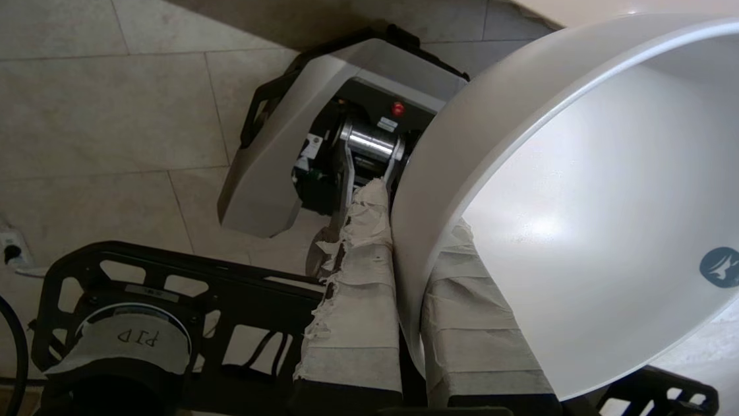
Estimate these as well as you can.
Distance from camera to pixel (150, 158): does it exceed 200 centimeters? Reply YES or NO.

NO.

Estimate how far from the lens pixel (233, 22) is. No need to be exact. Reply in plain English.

The photo places pixel (233, 22) at a depth of 105 centimeters.

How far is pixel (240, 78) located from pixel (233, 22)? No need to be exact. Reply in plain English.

The direct distance between pixel (240, 78) and pixel (233, 22) works out to 14 centimeters.

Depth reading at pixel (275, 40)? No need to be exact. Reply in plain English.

The camera sees pixel (275, 40) at a depth of 108 centimeters.

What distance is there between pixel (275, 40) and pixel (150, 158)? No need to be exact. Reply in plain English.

Pixel (275, 40) and pixel (150, 158) are 50 centimeters apart.

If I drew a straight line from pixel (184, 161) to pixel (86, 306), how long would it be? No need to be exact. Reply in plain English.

Going straight from pixel (184, 161) to pixel (86, 306) covers 98 centimeters.

